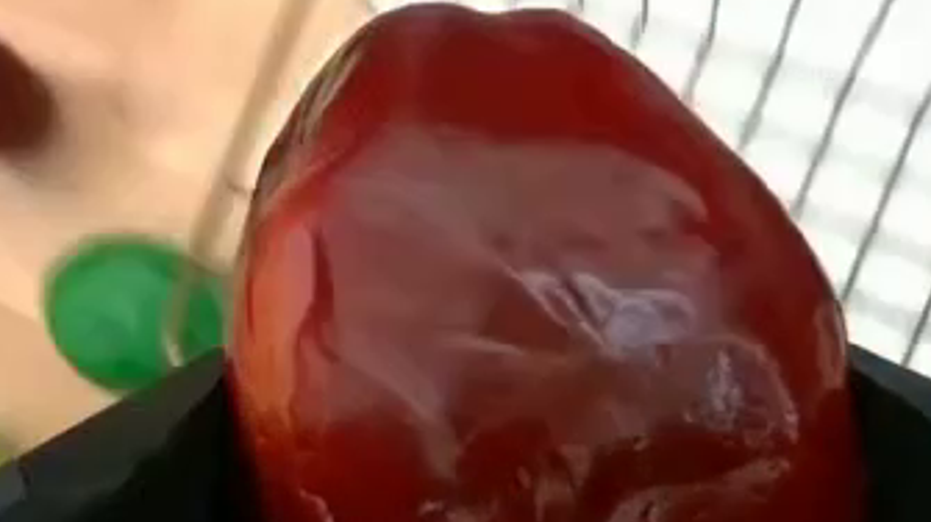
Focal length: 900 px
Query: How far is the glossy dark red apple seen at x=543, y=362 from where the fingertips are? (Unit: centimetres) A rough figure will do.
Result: 3 centimetres.
